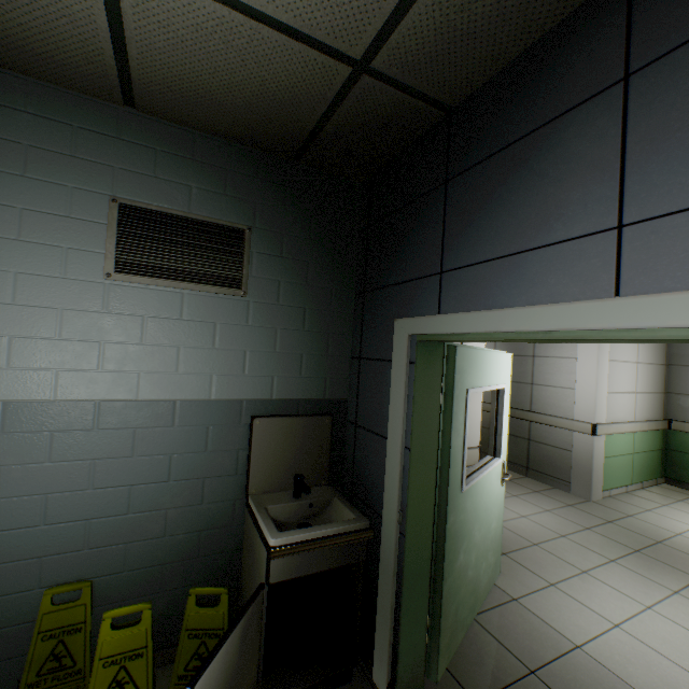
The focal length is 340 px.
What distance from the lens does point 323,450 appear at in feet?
8.34

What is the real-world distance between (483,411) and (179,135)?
6.68 m

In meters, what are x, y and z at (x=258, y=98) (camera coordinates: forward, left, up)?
(1.84, 0.46, 1.32)

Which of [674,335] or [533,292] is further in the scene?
[533,292]

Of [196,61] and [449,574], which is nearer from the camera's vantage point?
[196,61]

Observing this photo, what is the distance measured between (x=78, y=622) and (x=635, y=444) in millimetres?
7360

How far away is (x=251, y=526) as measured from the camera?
7.00ft

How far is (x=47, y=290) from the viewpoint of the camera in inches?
72.3

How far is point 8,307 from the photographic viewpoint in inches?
69.6

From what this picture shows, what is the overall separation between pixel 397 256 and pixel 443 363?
28.7 inches

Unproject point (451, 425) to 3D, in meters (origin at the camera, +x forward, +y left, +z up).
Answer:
(2.08, -0.65, -0.49)

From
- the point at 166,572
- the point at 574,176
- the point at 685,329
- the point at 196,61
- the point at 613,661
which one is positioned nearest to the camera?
the point at 685,329

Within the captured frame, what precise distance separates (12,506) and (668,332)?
289cm

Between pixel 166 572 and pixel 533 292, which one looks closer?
pixel 533 292

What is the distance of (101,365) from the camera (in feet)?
6.39

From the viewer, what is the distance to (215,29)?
145 centimetres

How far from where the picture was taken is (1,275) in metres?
1.75

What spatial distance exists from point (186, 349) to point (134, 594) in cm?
147

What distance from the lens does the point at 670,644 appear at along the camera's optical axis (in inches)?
98.7

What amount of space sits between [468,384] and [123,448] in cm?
216

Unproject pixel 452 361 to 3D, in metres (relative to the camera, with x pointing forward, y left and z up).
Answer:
(2.10, -0.66, -0.10)

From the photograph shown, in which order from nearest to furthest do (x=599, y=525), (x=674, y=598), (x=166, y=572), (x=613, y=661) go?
(x=166, y=572)
(x=613, y=661)
(x=674, y=598)
(x=599, y=525)

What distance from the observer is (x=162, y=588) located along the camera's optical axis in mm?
2096
